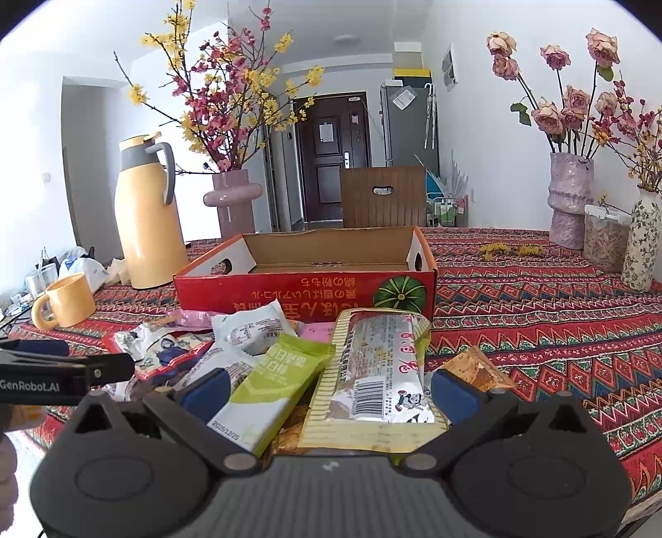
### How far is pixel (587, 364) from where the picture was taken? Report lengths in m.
Close to 0.23 m.

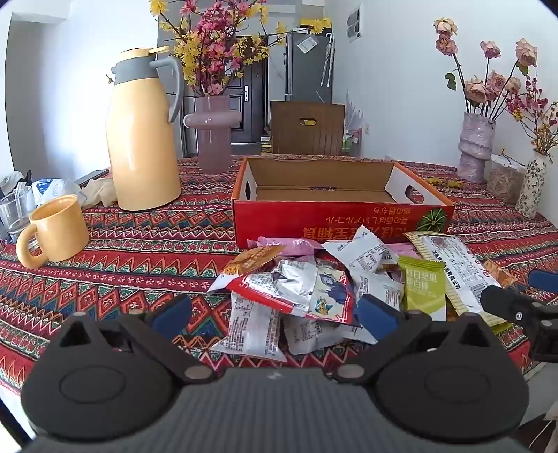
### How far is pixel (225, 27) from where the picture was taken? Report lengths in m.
Close to 0.42 m.

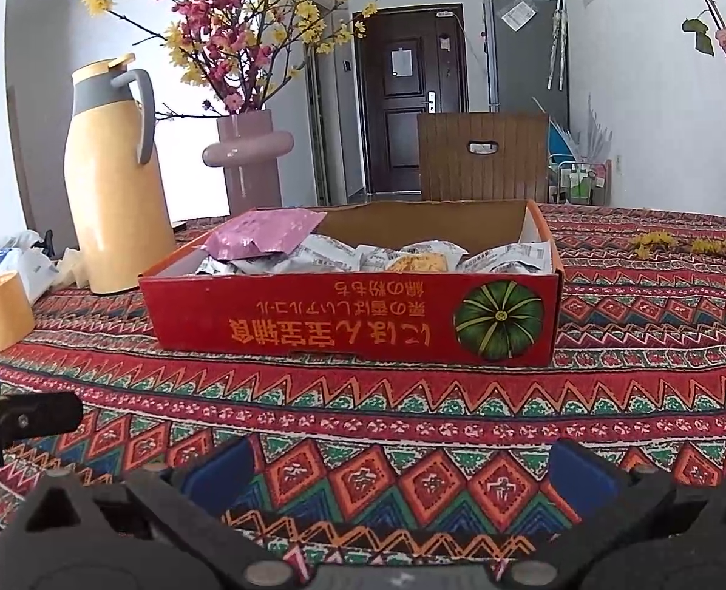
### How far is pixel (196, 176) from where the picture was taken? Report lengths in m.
Close to 2.96 m.

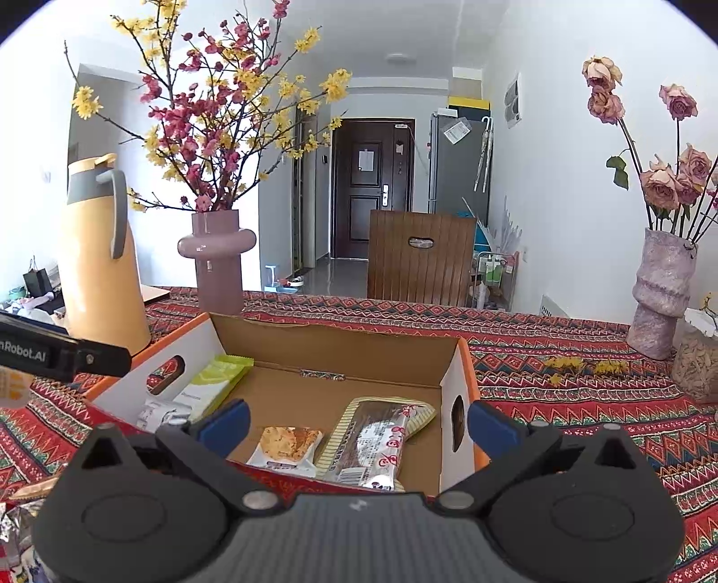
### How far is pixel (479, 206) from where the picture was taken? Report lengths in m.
Close to 2.77 m.

